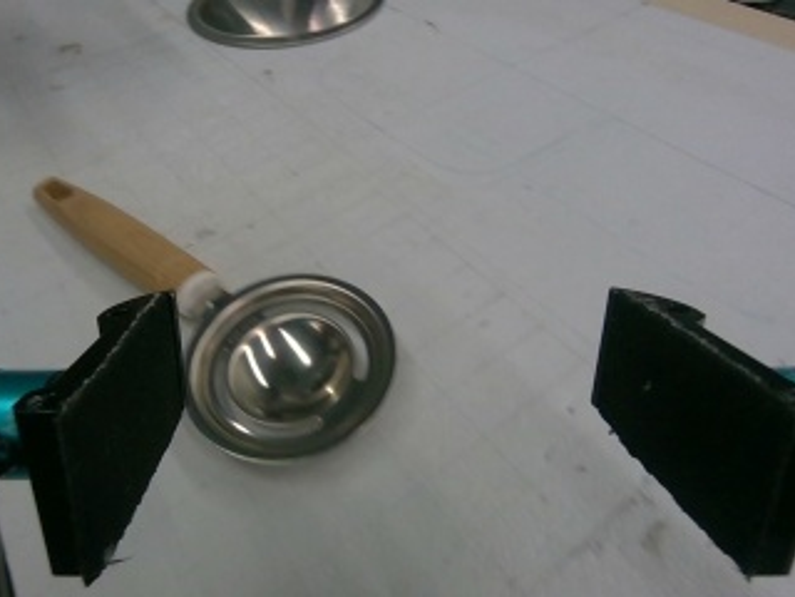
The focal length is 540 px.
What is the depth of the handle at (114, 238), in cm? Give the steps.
Physical span ≈ 2.1 cm
Opposite edges: (101, 258), (129, 217)
Span in pixels = √((129 − 101)² + (258 − 217)²) = 50 px
Distance = focal length × physical span / span in pixels = 540 × 2.1 / 50 = 22.7 cm
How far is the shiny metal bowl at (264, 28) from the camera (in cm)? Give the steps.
Physical span ≈ 12.2 cm
Opposite edges: (190, 23), (358, 23)
Span in pixels = 358 − 190 = 168 px
Distance = focal length × physical span / span in pixels = 540 × 12.2 / 168 = 39.2 cm
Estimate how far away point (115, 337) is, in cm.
8.0
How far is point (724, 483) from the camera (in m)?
0.072
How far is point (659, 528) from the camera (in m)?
0.150
